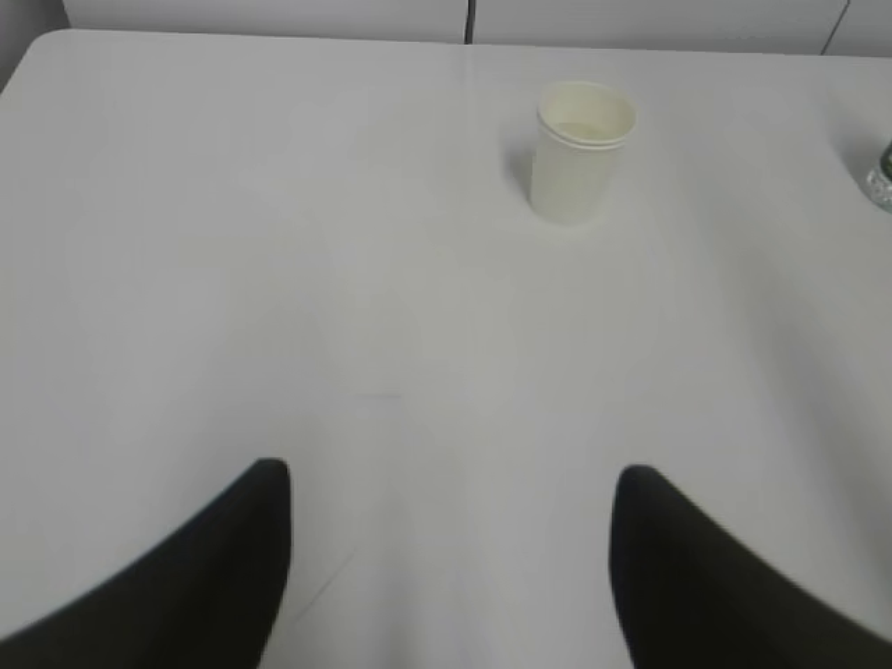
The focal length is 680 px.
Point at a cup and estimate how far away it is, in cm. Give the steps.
Position in the image: (587, 119)
Opposite edges: (543, 217), (599, 85)
Apparent span = √((599 − 543)² + (217 − 85)²) = 143 px
Actual span ≈ 9.8 cm
Distance from the camera = focal length × actual span / apparent span = 680 × 9.8 / 143 = 46.6 cm
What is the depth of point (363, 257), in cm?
46.2
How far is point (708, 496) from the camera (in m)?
0.36
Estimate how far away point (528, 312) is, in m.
0.44
